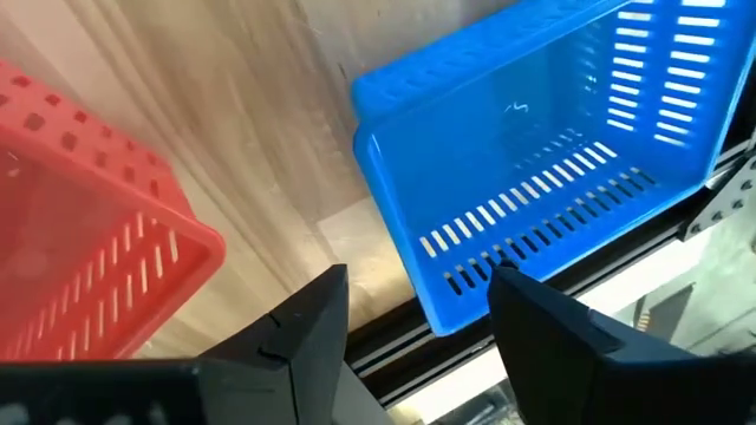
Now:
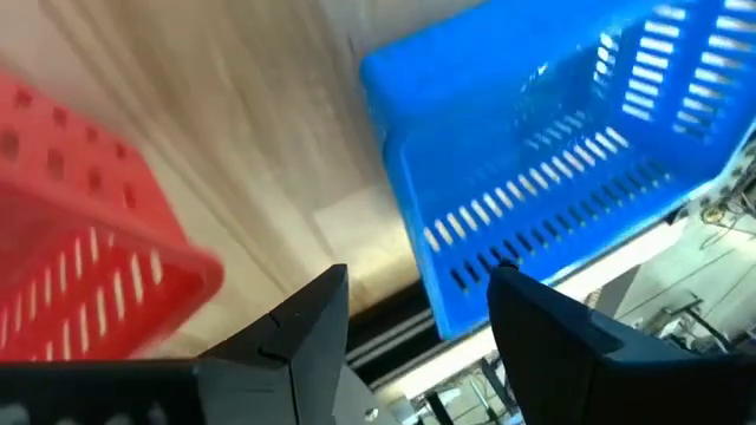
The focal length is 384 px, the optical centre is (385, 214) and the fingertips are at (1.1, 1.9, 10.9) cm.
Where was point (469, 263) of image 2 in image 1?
[464, 269]
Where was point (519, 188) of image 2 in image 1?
[511, 199]
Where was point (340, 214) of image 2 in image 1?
[343, 223]
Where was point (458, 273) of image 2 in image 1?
[453, 278]
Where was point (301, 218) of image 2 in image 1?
[307, 227]
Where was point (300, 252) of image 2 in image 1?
[307, 258]
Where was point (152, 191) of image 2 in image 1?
[171, 187]
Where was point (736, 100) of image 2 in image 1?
[707, 107]
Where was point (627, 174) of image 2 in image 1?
[617, 183]
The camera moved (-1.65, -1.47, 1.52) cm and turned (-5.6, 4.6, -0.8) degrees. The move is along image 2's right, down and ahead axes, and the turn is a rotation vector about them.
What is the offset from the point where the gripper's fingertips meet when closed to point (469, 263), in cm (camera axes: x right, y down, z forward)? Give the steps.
Same point in image 1: (464, 269)
Lens distortion: small
Corrected for the turn = (464, 269) rotated by (5.6, -4.6, 0.8) degrees = (431, 231)
Disparity in x = 431 - 469 = -38 px
Pixels from centre = 431 - 385 = 46 px
Depth = (focal length * move right - pixels from centre * move ahead) / disparity = (384 * (-1.65) - 46 * 1.52) / (-38) = (-633.6 - 69.92) / (-38) = -703.52 / (-38) = 18.5 cm
Right of the camera = (x - centre x) * depth / focal length = (469 - 385) * 18.5 / 384 = 4.0 cm
Down from the camera = (y - centre y) * depth / focal length = (263 - 214) * 18.5 / 384 = 2.4 cm
Offset = (right, down, depth) - fingertips = (4.0, 2.4, 18.5) - (1.1, 1.9, 10.9) = (2.9, 0.5, 7.6) cm
Between the fingers? no
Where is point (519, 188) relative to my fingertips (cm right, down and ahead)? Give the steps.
Same point in image 1: (511, 199)
Lens distortion: small
Corrected for the turn = (511, 199) rotated by (5.6, -4.6, 0.8) degrees = (479, 163)
Disparity in x = 479 - 519 = -40 px
Pixels from centre = 479 - 385 = 94 px
Depth = (focal length * move right - pixels from centre * move ahead) / disparity = (384 * (-1.65) - 94 * 1.52) / (-40) = (-633.6 - 142.88) / (-40) = -776.48 / (-40) = 19.4 cm
Right of the camera = (x - centre x) * depth / focal length = (519 - 385) * 19.4 / 384 = 6.8 cm
Down from the camera = (y - centre y) * depth / focal length = (188 - 214) * 19.4 / 384 = -1.3 cm
Offset = (right, down, depth) - fingertips = (6.8, -1.3, 19.4) - (1.1, 1.9, 10.9) = (5.7, -3.2, 8.5) cm
Between the fingers? no
